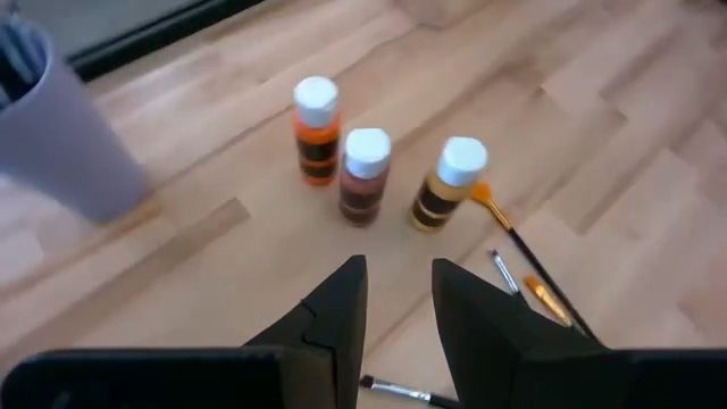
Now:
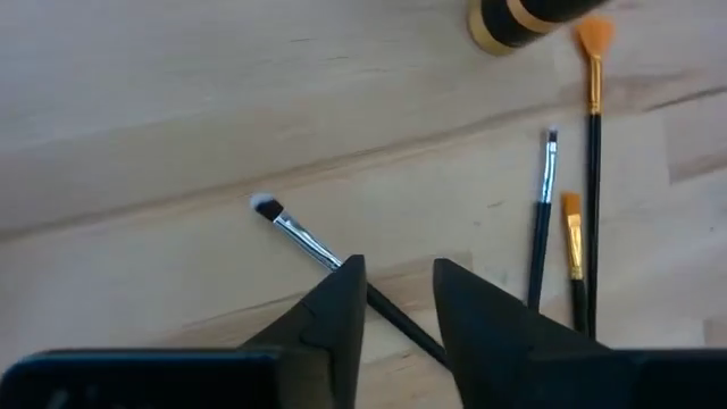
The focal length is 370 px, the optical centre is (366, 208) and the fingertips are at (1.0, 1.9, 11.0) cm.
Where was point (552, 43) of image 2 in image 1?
[464, 207]
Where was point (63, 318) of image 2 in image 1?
out of view
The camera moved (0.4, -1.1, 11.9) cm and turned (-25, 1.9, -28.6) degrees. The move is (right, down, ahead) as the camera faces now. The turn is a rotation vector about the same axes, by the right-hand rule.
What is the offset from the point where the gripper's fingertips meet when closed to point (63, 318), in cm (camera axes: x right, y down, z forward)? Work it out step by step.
Same point in image 1: out of view, so can't triangulate
Estimated depth ≈ 14.9 cm
Right of the camera ≈ -12.4 cm
Down from the camera ≈ 4.5 cm
Offset = (right, down, depth) - fingertips = (-12.4, 4.5, 14.9) - (1.0, 1.9, 11.0) = (-13.4, 2.6, 3.9) cm
Between the fingers? no
